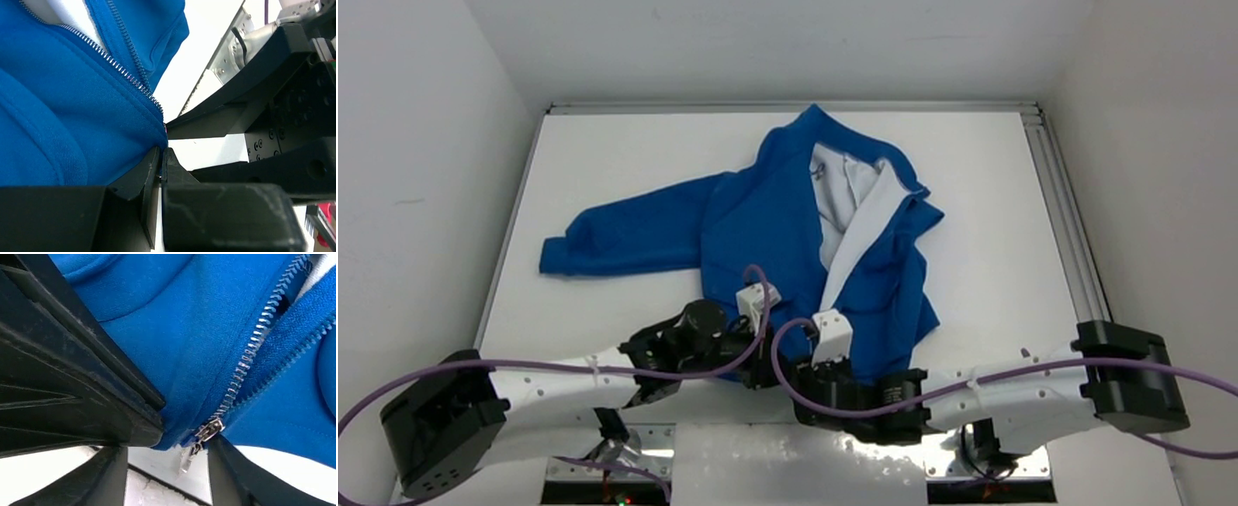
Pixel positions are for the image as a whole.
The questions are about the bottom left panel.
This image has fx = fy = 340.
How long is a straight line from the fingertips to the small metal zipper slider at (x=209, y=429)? 1.0 inches away.
